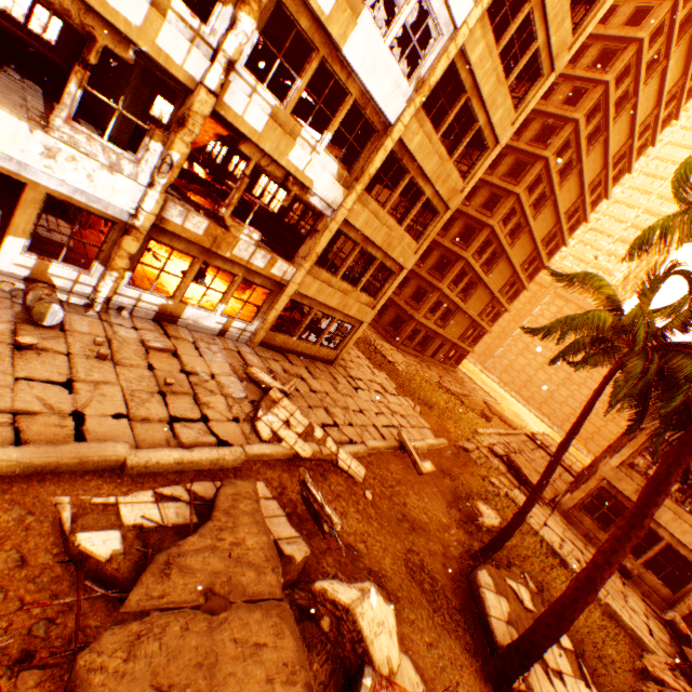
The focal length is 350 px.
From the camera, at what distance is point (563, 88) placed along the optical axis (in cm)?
2650

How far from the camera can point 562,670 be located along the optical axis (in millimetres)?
7906

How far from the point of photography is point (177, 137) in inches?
299

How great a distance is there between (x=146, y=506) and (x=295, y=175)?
28.6 ft

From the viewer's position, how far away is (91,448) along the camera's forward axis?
549cm

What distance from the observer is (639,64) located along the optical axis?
996 inches

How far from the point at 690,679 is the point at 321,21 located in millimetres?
21066

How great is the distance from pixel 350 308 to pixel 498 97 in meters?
9.29

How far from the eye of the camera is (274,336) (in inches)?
528

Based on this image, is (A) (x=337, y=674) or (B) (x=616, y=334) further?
(B) (x=616, y=334)

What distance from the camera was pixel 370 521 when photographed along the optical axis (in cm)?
871

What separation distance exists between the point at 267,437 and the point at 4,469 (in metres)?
4.84

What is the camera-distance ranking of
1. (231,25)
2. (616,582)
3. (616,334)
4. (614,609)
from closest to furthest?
(231,25), (616,334), (614,609), (616,582)

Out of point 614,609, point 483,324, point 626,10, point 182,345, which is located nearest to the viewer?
point 182,345

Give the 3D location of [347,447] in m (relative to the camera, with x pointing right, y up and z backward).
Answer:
(0.05, -3.18, -10.90)

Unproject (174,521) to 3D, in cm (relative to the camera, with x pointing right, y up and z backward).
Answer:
(-263, -269, -530)

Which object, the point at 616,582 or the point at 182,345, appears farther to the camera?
the point at 616,582

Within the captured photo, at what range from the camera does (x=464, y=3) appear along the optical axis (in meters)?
9.56

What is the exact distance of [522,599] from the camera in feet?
28.6

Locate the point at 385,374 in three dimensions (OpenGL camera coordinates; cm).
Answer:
(248, -180, -2177)

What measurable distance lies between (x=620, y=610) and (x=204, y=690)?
48.8 ft

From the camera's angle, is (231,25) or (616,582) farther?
(616,582)

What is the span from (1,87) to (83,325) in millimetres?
5515
